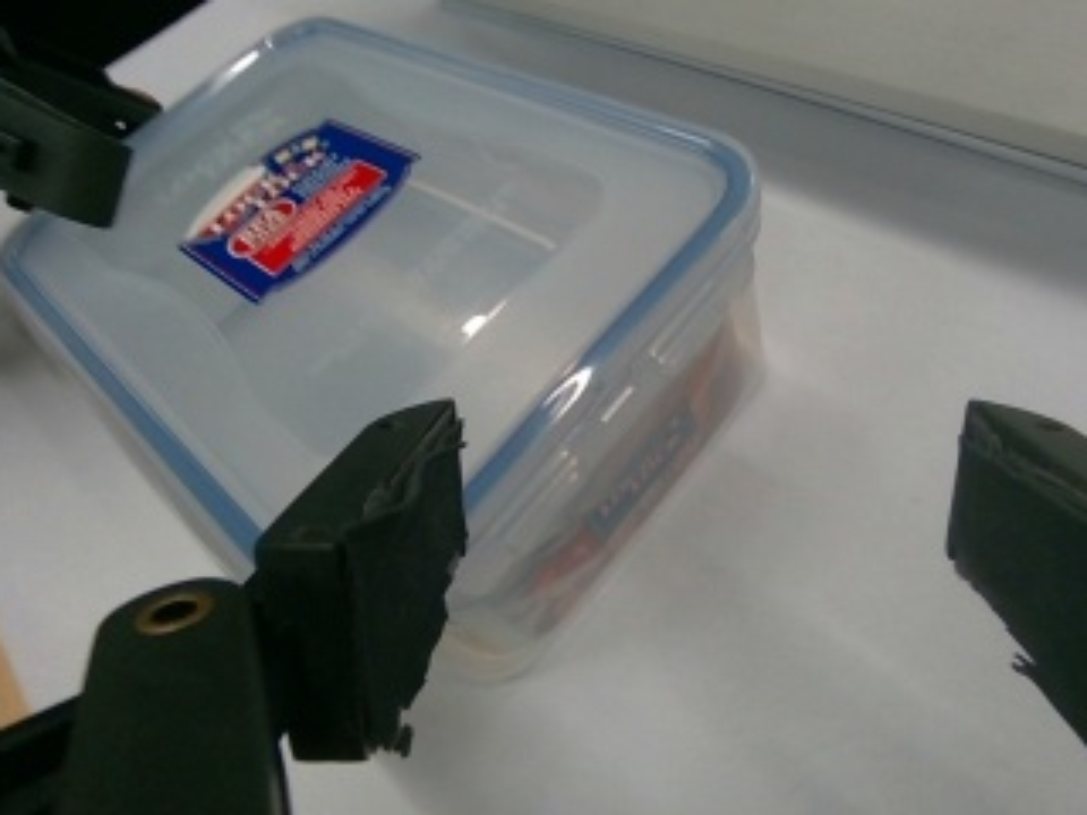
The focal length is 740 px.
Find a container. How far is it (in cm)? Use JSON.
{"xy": [402, 290], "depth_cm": 15.6}
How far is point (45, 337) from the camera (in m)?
0.182
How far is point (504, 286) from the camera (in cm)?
15.0
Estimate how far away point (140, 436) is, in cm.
15.1
